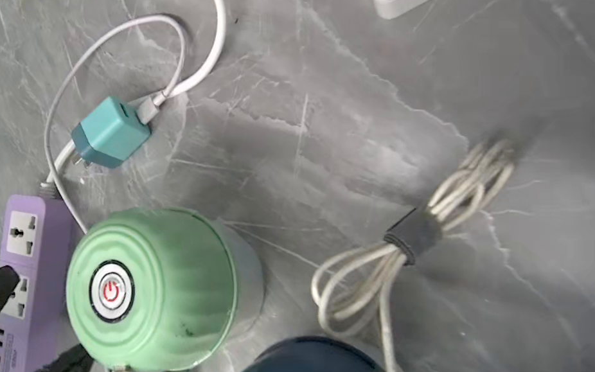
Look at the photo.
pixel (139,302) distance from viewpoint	193 mm
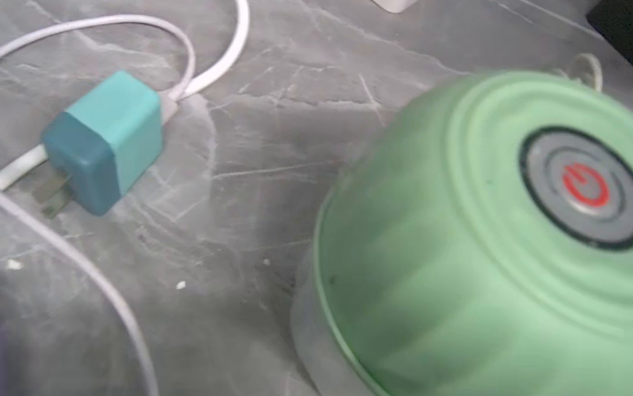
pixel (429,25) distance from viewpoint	306 mm
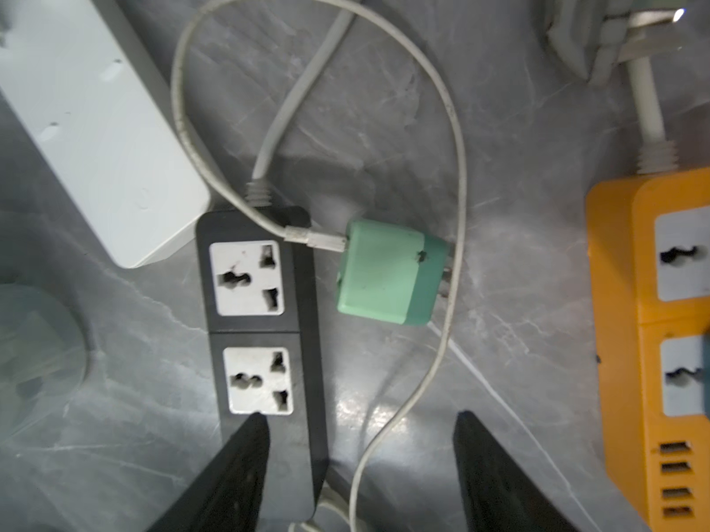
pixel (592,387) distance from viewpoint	166 mm
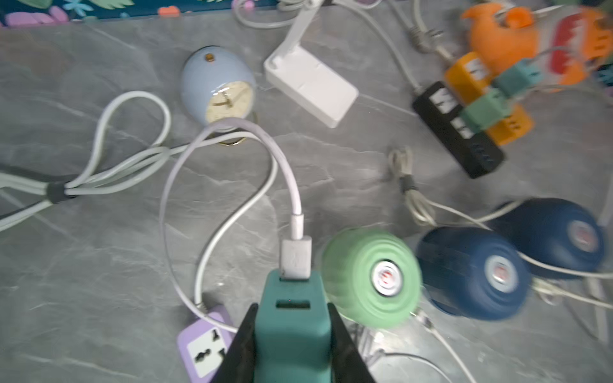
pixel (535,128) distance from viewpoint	401 mm
